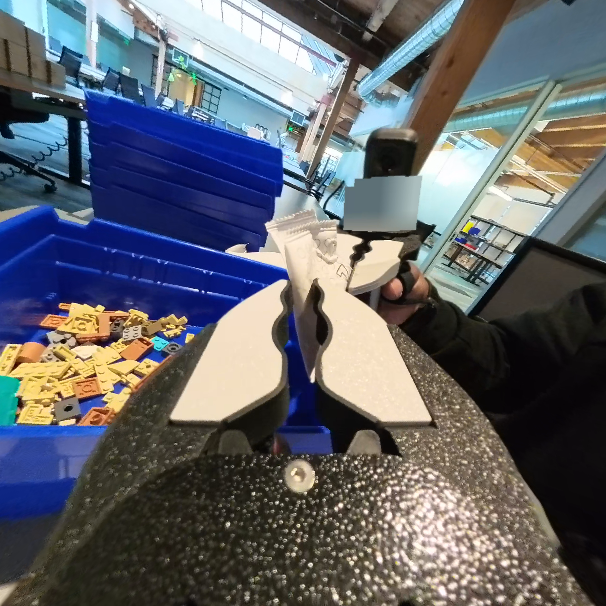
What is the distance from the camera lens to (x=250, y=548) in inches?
1.59

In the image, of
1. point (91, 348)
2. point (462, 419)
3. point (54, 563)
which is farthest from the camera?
point (91, 348)

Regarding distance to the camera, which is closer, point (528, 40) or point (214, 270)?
point (214, 270)

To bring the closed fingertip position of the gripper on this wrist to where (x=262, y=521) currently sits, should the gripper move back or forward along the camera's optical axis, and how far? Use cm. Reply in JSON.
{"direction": "back", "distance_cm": 10.0}

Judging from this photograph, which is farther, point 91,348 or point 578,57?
point 578,57

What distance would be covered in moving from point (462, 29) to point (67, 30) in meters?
7.084

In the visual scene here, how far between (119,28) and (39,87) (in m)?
5.638

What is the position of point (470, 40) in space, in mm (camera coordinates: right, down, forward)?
(774, -1213, 1177)

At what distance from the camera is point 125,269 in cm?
26.4

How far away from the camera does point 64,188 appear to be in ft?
7.161

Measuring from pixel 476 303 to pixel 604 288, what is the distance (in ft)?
2.049

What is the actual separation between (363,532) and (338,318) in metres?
0.064

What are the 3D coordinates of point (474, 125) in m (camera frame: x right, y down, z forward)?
(2.089, -2.154, 3.090)

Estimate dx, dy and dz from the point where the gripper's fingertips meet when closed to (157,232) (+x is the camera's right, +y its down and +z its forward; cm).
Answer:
(-26.2, -11.6, 31.6)

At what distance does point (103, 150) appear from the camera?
377mm

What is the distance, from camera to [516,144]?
94.22 inches

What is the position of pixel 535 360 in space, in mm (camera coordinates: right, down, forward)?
(313, 78, 341)

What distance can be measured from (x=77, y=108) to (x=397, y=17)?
4.921 meters

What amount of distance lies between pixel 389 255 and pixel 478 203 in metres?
3.188

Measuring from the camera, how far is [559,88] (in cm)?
218.3

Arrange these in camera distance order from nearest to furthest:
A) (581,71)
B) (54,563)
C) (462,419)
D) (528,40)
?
1. (54,563)
2. (462,419)
3. (581,71)
4. (528,40)

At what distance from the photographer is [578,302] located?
339mm

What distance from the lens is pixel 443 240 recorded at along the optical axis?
2846mm

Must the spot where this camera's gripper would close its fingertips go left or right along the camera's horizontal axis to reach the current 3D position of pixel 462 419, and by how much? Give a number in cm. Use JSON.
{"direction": "right", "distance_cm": 4.0}

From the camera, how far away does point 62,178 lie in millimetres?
2280

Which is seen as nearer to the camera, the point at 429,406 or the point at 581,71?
the point at 429,406

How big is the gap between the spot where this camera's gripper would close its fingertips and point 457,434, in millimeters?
100
